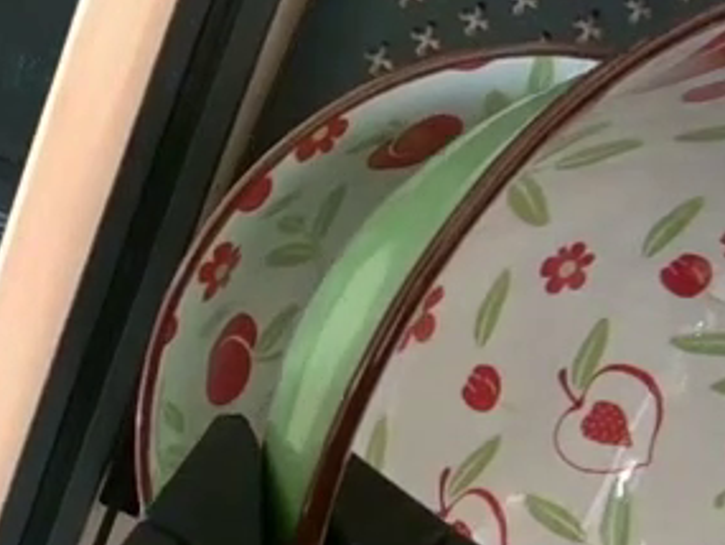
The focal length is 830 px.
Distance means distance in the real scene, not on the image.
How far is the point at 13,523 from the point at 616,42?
17.7cm

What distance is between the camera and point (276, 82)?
186 millimetres

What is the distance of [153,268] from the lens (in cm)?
18.0

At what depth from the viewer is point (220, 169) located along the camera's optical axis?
180 mm

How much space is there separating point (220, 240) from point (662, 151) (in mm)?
74

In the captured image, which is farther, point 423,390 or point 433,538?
point 423,390

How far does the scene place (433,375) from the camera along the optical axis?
0.441ft

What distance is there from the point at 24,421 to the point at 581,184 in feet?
0.451

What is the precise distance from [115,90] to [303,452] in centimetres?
12.2

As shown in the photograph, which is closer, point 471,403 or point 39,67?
point 471,403

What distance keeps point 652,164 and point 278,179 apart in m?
0.063

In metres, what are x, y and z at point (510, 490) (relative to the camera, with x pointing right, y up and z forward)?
(0.025, -0.038, 0.147)

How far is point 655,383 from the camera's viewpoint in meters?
0.151

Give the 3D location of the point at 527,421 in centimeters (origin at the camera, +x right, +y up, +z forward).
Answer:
(2.7, -2.6, 14.6)

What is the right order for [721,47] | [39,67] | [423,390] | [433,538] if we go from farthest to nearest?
[39,67] > [423,390] > [721,47] > [433,538]

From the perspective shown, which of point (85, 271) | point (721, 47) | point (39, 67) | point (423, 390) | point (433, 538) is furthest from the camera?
point (39, 67)

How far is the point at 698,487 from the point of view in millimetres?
153

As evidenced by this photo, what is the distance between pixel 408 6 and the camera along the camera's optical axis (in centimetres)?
19.0

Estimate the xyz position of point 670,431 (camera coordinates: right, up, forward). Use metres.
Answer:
(0.052, -0.028, 0.153)

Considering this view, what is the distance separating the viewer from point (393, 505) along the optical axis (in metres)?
0.081

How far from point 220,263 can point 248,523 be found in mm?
85

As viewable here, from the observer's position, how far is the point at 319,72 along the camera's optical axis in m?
0.188

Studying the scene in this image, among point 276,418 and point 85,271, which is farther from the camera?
point 85,271
